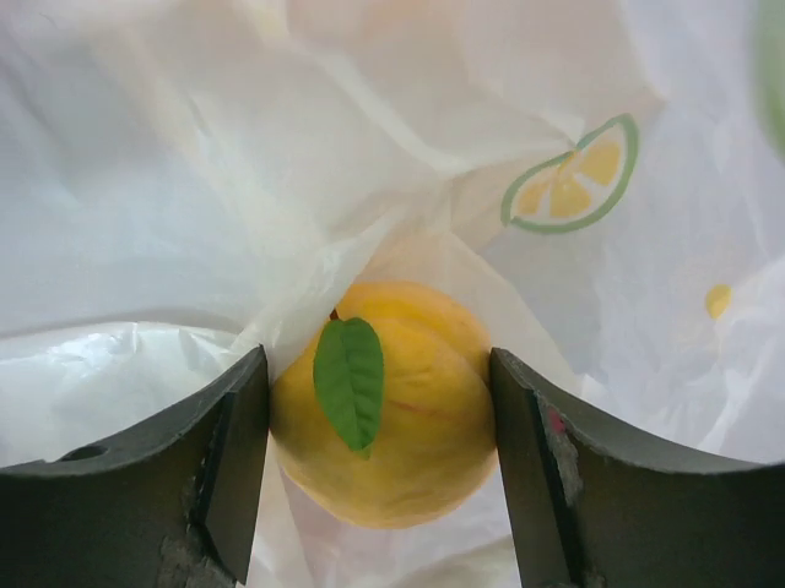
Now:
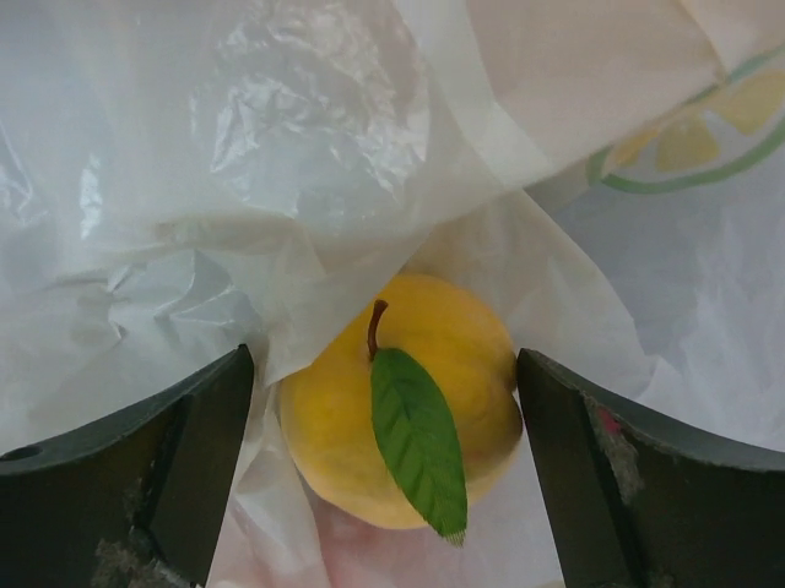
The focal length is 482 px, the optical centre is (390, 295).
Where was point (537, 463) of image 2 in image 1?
on the gripper
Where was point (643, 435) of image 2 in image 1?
on the gripper
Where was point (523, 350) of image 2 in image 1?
on the gripper
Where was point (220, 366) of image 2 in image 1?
on the gripper
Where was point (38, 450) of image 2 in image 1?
on the gripper
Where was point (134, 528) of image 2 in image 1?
on the gripper
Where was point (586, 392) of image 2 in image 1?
on the gripper
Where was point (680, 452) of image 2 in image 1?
on the gripper
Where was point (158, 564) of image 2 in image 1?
on the gripper
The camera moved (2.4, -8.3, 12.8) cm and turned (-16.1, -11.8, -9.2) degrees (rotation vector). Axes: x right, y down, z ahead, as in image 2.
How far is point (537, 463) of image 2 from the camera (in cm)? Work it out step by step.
Same point in image 1: it moves with the camera, so can't triangulate
Depth ≈ 12.9 cm
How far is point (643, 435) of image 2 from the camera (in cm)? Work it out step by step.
Same point in image 1: it moves with the camera, so can't triangulate
Depth ≈ 8.1 cm
